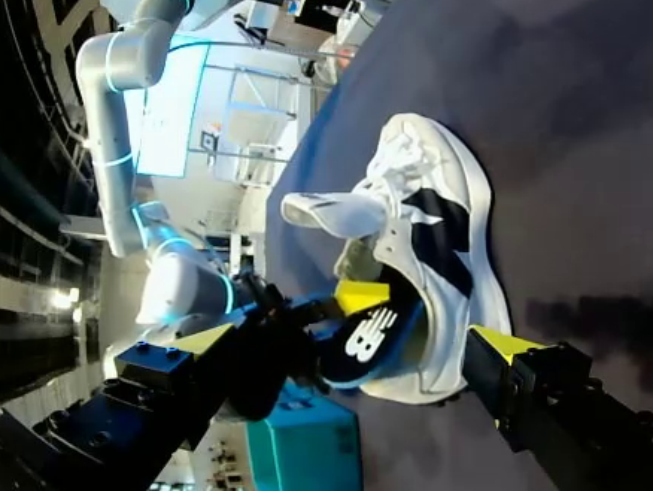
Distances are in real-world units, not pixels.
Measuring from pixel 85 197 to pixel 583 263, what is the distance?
831.7cm

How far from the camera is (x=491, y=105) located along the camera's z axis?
24.8 cm

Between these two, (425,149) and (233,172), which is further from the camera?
(233,172)

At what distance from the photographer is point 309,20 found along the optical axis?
2137 mm

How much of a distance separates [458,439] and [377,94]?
0.482 meters

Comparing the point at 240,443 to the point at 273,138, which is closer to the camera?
the point at 273,138

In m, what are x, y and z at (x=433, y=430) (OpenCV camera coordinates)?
(0.115, 0.215, 0.301)

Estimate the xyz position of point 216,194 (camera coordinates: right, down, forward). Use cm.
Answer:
(-183.3, -80.6, 498.3)

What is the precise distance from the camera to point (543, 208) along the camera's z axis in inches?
7.97

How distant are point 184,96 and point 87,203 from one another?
6352 millimetres

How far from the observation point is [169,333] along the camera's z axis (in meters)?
0.283

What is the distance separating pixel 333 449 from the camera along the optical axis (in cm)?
43.2

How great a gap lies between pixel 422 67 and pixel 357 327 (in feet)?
1.072

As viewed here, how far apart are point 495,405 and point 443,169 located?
222 millimetres

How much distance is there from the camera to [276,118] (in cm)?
345.6

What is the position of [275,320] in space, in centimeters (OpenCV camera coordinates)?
(-4.1, 6.0, 24.5)

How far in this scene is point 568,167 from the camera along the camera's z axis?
7.03 inches

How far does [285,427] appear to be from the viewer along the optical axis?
0.419 m

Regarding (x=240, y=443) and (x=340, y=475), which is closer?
(x=340, y=475)

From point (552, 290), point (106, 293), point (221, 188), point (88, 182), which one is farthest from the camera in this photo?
point (106, 293)

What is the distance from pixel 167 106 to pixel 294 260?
1.718 meters

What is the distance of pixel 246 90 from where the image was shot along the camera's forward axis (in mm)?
3247

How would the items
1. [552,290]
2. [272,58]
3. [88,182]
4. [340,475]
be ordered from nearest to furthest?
[552,290]
[340,475]
[272,58]
[88,182]
